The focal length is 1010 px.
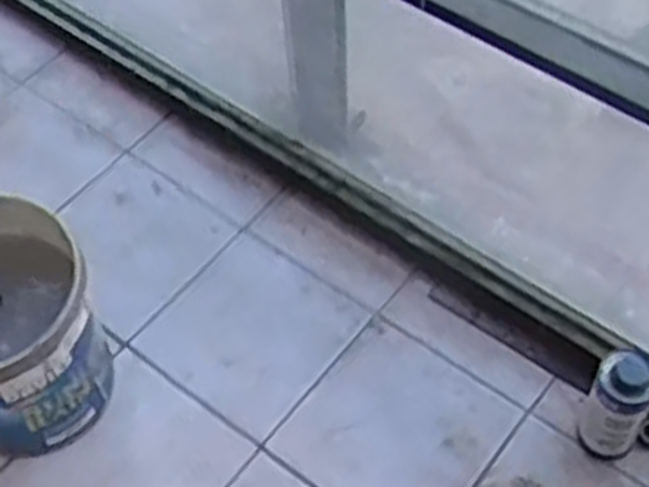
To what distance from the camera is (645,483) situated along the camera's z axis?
1.55 meters

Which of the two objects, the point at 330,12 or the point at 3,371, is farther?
the point at 330,12

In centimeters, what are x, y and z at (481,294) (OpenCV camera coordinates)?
(26.8, 8.8, 171.7)

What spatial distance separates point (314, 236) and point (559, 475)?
63.2cm

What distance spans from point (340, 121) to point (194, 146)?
334 mm

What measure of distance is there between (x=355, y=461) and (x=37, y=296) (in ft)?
1.84

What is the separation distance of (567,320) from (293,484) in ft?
1.67

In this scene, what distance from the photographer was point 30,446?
5.101 ft

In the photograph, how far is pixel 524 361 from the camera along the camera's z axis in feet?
5.49

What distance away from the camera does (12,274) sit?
154.0cm

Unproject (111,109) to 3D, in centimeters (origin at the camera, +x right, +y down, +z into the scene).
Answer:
(-45.3, -28.5, 215.1)

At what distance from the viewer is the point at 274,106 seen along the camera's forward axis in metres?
2.03

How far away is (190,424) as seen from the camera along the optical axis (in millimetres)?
1675

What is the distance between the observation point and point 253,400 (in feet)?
5.51

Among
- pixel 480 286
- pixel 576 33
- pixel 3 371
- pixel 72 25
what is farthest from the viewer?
pixel 72 25

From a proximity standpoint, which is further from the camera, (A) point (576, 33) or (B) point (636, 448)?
(B) point (636, 448)

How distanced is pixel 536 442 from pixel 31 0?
149.0 cm

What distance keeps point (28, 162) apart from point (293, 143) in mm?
556

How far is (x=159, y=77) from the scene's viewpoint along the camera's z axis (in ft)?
6.74

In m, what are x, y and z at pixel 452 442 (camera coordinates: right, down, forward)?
(0.204, 0.316, 1.607)

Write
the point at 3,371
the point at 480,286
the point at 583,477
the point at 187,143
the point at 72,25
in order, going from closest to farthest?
the point at 3,371, the point at 583,477, the point at 480,286, the point at 187,143, the point at 72,25

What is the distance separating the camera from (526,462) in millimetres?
1572

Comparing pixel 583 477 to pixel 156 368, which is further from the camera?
pixel 156 368
